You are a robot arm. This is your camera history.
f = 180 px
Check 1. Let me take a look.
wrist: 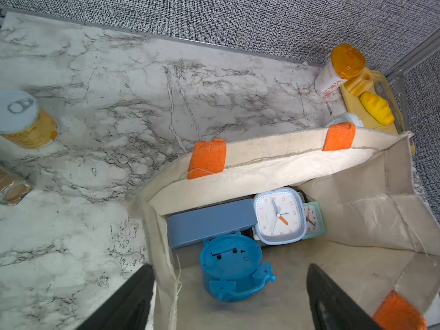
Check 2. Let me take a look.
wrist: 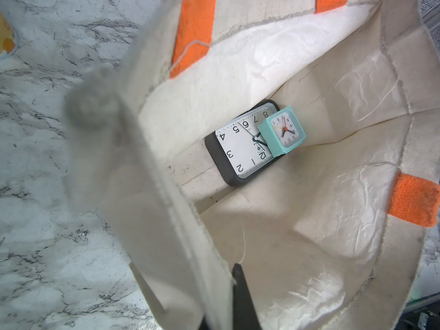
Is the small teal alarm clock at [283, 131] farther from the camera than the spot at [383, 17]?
yes
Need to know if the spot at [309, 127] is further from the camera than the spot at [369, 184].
yes
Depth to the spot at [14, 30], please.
~28.5cm
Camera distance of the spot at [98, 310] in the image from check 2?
~23.2cm
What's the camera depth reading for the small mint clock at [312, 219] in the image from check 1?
~35.6cm
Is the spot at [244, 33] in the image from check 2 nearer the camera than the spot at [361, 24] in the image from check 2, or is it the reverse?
the spot at [244, 33] in the image from check 2
